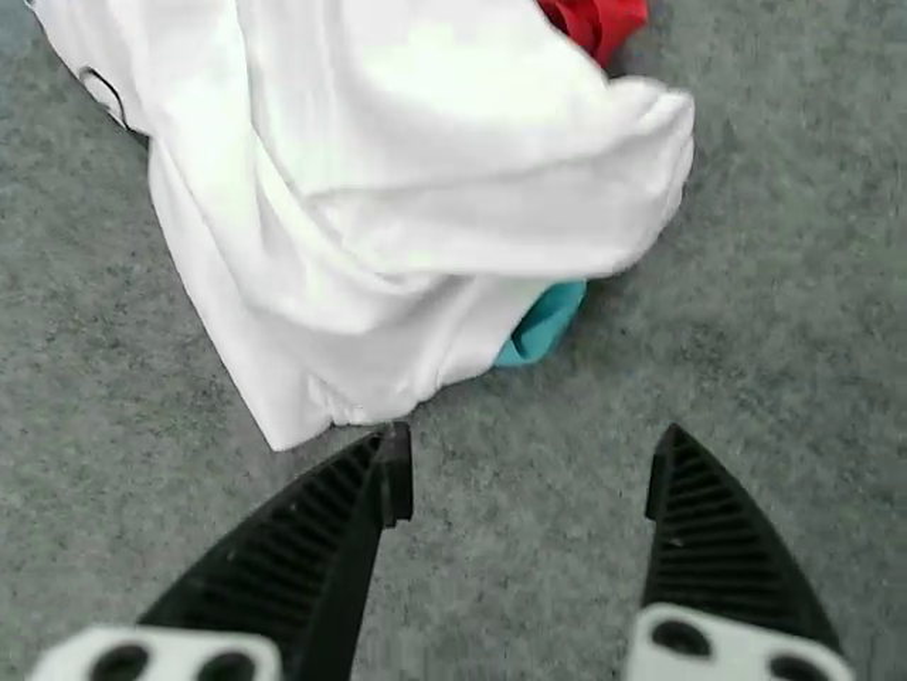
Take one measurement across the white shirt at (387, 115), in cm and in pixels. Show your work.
Actual span ≈ 15.9 cm
Edges: (165, 237), (551, 25)
Span in the image = √((551 − 165)² + (237 − 25)²) = 440 px
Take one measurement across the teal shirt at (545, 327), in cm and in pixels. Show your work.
Actual span ≈ 1.5 cm
Edges: (527, 314), (559, 338)
Span in the image = √((559 − 527)² + (338 − 314)²) = 40 px
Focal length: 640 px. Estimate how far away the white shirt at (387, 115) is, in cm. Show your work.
Depth = focal length × actual span / span in the image = 640 × 15.9 / 440 = 23.1 cm
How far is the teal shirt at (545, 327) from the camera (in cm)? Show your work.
Depth = focal length × actual span / span in the image = 640 × 1.5 / 40 = 24.0 cm
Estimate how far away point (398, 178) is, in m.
0.21
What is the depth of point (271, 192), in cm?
21.9
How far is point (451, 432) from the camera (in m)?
0.28
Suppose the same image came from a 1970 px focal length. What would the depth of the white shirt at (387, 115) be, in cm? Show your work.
Depth = focal length × actual span / span in the image = 1970 × 15.9 / 440 = 71.2 cm
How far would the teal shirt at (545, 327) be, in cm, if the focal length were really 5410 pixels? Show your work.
Depth = focal length × actual span / span in the image = 5410 × 1.5 / 40 = 202.9 cm
